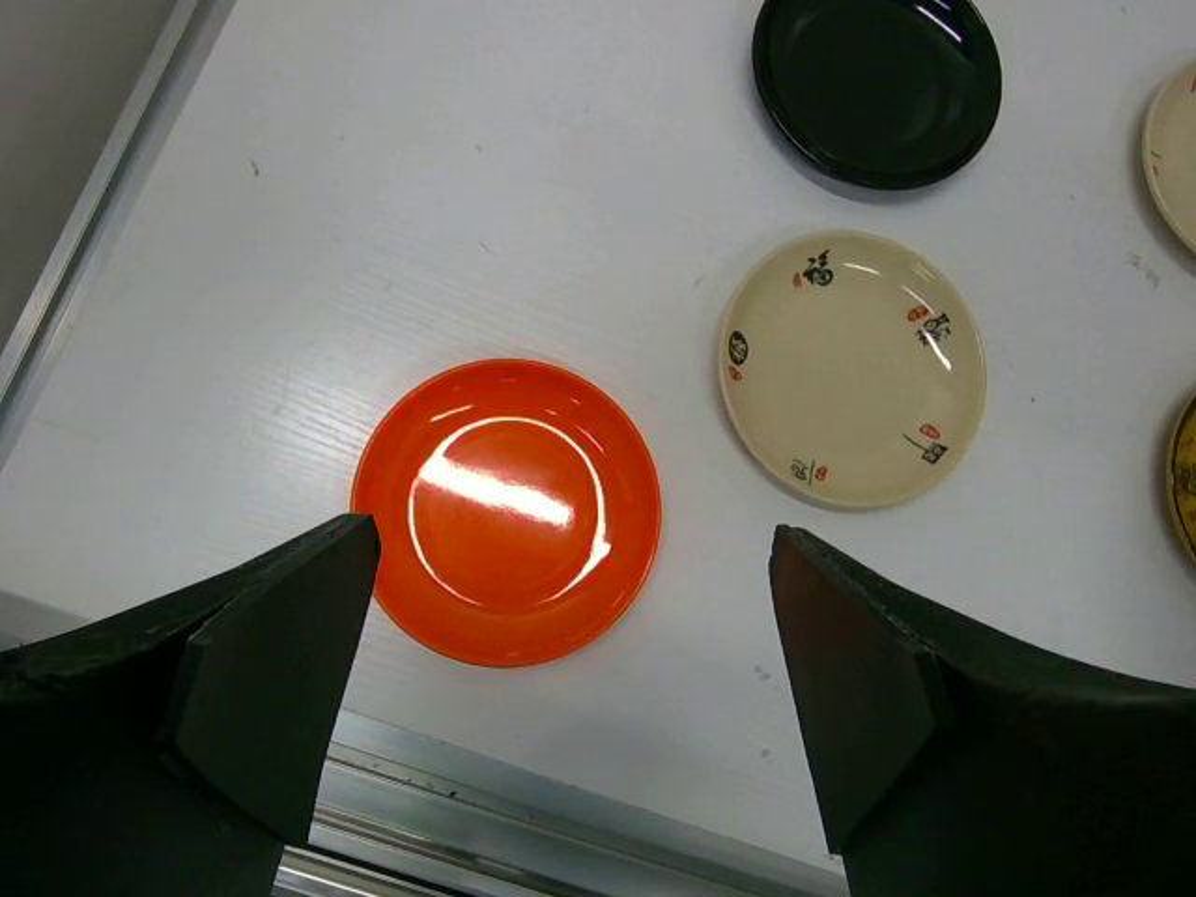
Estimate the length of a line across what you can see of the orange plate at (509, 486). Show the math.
True span: about 14.8 cm
Edges: (471, 365), (548, 658)
Span in the image = sqrt((548 - 471)^2 + (658 - 365)^2) = 303 px
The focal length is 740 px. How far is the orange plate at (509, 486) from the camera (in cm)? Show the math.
Depth = focal length * true span / span in the image = 740 * 14.8 / 303 = 36.1 cm
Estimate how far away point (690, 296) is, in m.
0.40
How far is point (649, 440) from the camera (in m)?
0.39
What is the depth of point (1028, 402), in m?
0.42
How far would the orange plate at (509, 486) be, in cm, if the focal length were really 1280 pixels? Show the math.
Depth = focal length * true span / span in the image = 1280 * 14.8 / 303 = 62.5 cm
